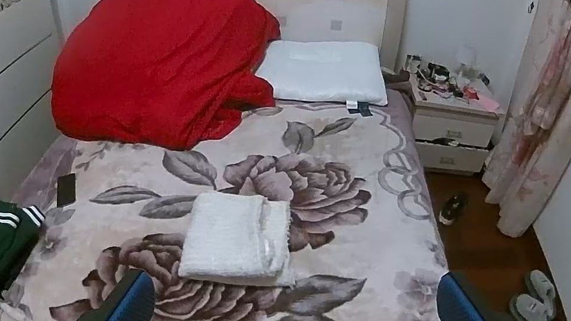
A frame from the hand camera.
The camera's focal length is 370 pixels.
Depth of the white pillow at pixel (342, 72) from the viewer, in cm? Close to 151.9cm.
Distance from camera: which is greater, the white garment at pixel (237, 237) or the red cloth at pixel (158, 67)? The more distant is the red cloth.
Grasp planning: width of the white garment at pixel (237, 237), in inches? Around 9.6in across.
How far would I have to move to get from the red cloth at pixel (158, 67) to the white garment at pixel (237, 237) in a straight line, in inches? It's about 29.1in.
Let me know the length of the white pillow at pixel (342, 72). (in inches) It comes to about 20.6in.
